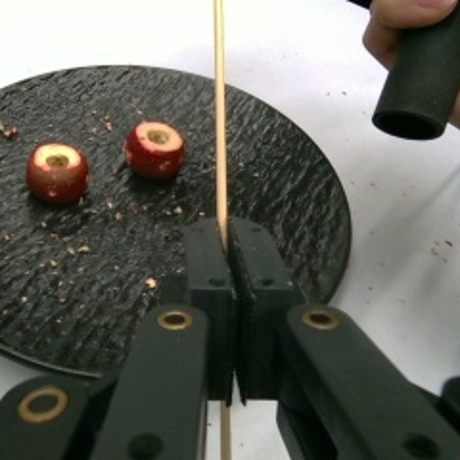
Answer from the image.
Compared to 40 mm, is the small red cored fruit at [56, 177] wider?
no

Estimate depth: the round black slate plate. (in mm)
around 172 mm

